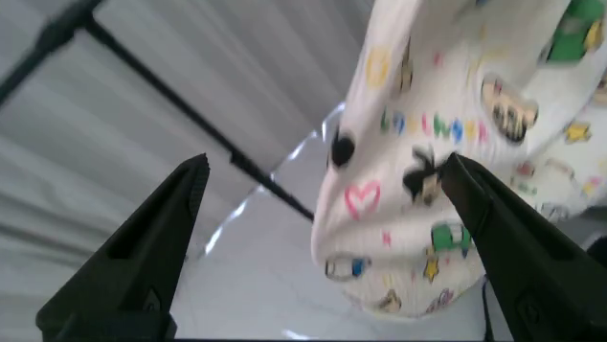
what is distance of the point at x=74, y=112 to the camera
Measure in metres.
1.12 m

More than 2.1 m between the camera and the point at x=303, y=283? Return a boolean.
False

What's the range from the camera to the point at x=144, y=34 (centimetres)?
113 cm

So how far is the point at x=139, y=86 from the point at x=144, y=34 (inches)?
8 in

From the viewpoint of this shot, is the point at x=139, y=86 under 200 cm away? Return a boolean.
True

